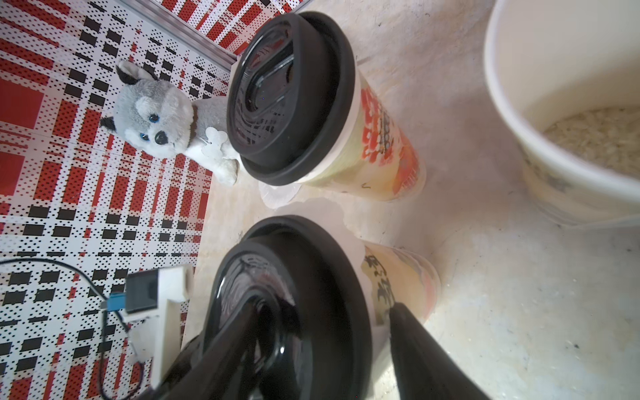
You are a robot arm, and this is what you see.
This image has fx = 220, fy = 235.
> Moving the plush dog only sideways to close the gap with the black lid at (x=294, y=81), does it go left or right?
right
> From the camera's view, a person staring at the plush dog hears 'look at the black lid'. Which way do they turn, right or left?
right
